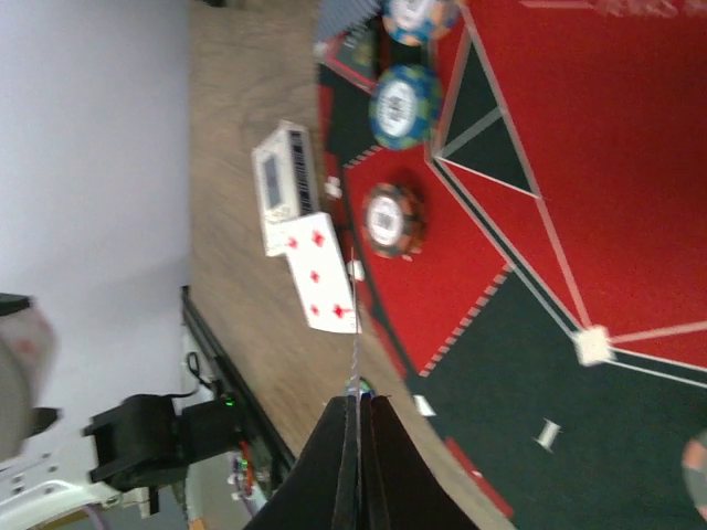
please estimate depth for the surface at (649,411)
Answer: 5.7in
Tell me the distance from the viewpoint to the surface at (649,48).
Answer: 5.3in
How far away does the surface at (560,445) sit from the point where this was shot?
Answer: 6.8in
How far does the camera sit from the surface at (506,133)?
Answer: 7.1in
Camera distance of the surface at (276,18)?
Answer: 13.6in
